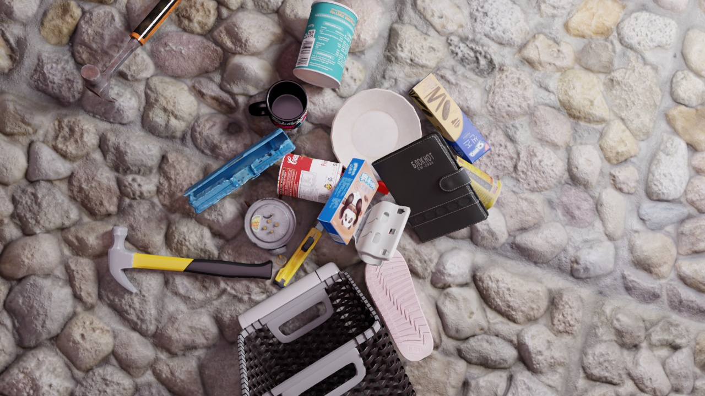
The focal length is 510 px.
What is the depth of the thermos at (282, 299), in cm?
103.1
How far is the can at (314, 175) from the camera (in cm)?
102.0
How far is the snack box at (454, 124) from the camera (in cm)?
107.8
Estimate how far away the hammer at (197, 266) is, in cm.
102.3
